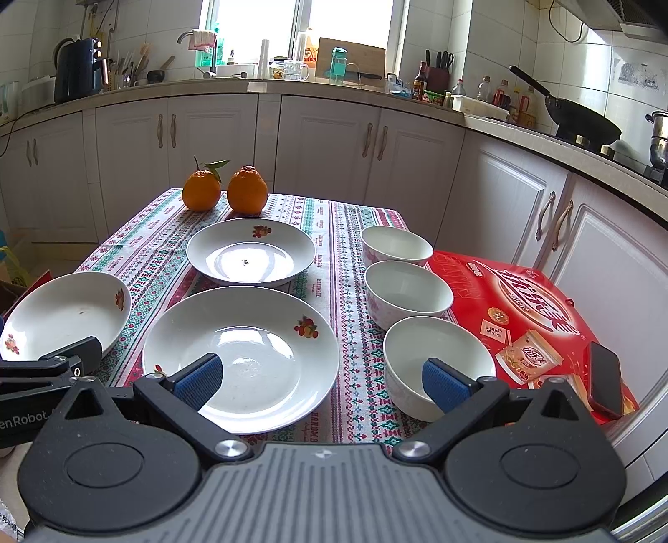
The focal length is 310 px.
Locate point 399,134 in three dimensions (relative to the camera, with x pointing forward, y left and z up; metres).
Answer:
(1.100, -0.301, 0.600)

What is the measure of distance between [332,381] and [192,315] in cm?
16.4

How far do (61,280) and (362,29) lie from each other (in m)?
1.803

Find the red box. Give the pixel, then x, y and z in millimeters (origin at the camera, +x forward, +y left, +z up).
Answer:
(522, 301), at (476, -357, -26)

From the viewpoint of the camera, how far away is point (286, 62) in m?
1.047

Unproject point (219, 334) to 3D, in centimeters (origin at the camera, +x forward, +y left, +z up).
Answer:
(31.6, 11.0, -5.1)

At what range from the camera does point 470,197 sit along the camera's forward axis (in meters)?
1.084

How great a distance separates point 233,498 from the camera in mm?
42

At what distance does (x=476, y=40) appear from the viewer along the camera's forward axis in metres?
1.013

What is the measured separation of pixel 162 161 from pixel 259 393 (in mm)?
1199

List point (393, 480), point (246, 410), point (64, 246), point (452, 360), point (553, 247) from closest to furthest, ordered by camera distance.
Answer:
point (393, 480) < point (246, 410) < point (452, 360) < point (553, 247) < point (64, 246)

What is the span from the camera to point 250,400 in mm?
255

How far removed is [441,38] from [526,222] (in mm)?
1263

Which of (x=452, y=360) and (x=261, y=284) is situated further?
(x=261, y=284)

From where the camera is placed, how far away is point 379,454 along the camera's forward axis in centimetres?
5.5

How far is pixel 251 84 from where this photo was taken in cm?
93.9

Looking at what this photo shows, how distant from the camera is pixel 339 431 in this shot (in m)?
0.242
